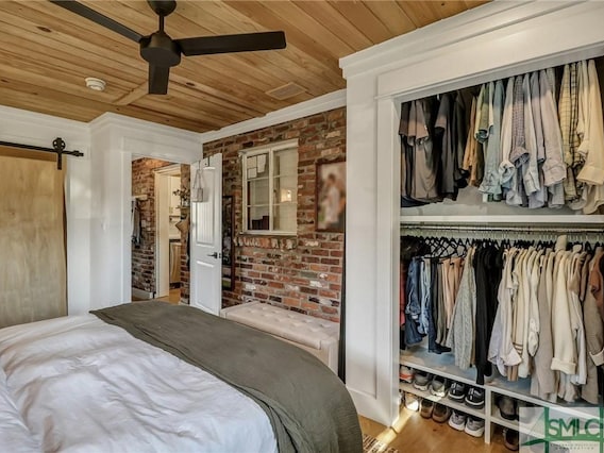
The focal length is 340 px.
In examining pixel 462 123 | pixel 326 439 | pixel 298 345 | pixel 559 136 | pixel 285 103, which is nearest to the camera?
pixel 326 439

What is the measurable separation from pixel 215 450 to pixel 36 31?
2.41 metres

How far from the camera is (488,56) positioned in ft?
5.79

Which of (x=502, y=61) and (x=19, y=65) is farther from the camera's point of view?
(x=19, y=65)

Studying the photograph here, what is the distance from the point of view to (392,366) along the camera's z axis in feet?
7.07

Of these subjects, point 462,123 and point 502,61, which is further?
point 462,123

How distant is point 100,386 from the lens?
1178mm

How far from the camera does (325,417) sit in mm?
1311

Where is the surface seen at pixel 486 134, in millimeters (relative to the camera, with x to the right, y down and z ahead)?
(1042, -521, 1948)

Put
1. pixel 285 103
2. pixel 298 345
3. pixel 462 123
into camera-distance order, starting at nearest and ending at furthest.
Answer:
pixel 462 123 < pixel 298 345 < pixel 285 103

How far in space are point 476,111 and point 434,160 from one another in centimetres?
36

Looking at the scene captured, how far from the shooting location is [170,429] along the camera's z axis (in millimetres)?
994

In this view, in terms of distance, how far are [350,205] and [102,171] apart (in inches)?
110

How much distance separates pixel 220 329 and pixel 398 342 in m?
1.14

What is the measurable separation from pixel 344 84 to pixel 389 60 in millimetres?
681

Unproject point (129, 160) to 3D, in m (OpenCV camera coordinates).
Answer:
(-1.83, -0.70, 3.47)

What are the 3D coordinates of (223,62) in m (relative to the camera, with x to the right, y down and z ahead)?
(-0.55, -1.15, 2.34)

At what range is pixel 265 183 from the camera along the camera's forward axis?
12.2ft

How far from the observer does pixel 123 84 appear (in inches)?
105

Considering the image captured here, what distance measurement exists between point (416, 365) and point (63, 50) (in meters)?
3.13

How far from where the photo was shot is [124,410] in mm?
1059

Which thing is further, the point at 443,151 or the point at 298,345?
the point at 298,345

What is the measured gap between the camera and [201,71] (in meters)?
2.48
